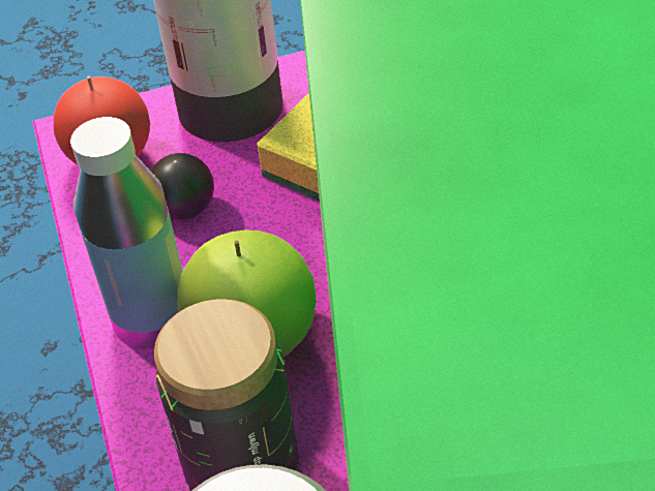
the bottle at (125, 232) / the surface at (203, 26) distance (metres): 0.180
depth of the bottle at (125, 232) (metres): 0.560
the ball at (184, 184)-the surface at (123, 74) closer to camera: ball at (184, 184)
